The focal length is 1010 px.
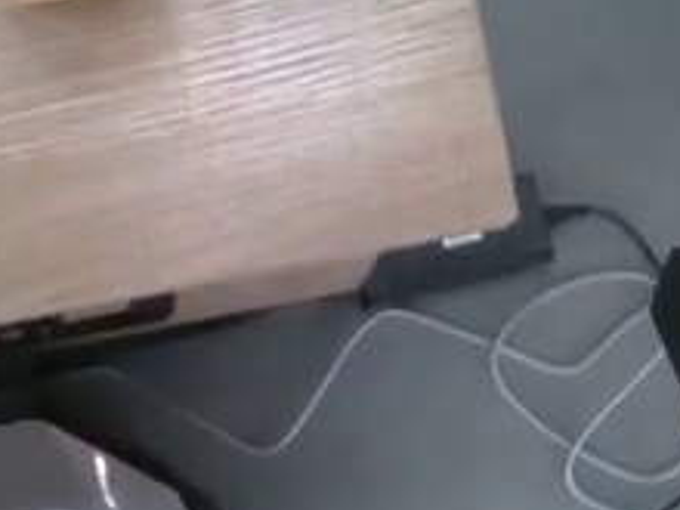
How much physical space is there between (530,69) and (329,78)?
2.739 ft

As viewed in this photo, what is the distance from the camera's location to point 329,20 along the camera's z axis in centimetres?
38.8

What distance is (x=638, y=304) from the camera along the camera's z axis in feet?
3.935

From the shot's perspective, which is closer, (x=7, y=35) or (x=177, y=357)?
(x=7, y=35)

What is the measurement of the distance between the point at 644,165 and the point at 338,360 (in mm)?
392

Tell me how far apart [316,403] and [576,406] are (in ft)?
0.954

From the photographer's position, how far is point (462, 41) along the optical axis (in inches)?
15.45

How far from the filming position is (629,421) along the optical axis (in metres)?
1.187

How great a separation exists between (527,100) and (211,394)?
18.92 inches

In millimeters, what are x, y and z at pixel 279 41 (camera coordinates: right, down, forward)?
(-24, -79, 385)

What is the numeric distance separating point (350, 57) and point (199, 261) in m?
0.094

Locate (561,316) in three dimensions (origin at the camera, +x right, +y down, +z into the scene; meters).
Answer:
(0.245, 0.072, 1.196)

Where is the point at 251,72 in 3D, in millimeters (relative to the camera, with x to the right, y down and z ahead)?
(-34, -68, 383)

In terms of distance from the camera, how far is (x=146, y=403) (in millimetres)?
1157

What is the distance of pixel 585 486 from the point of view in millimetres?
1175

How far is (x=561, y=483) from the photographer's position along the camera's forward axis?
1175mm

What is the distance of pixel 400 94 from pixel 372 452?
0.829m

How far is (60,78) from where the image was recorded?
376 mm

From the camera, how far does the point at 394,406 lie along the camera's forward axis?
46.20 inches

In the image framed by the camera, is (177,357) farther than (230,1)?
Yes
